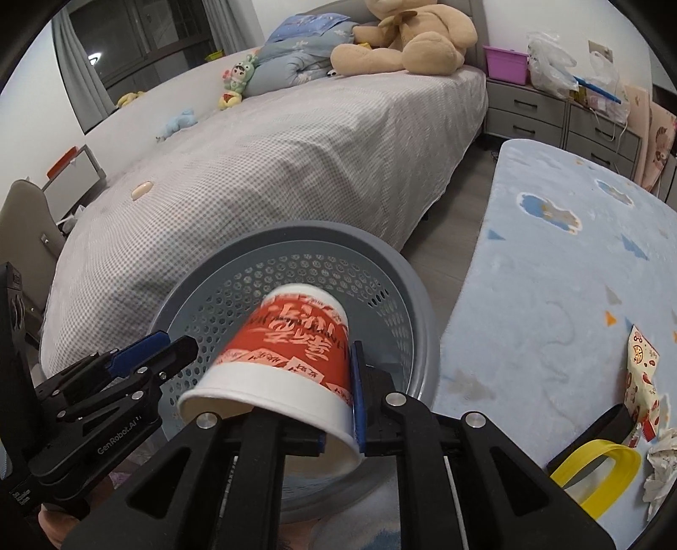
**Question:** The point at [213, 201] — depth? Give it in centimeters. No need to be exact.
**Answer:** 29 cm

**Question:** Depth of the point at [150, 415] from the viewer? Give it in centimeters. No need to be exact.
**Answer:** 8 cm

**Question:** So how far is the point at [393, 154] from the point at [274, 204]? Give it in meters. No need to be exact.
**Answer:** 0.31 m

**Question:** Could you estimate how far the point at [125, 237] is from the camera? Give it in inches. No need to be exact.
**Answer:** 10 in

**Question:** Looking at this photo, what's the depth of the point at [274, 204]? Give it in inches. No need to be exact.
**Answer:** 13 in

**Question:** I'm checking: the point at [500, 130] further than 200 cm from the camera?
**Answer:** No

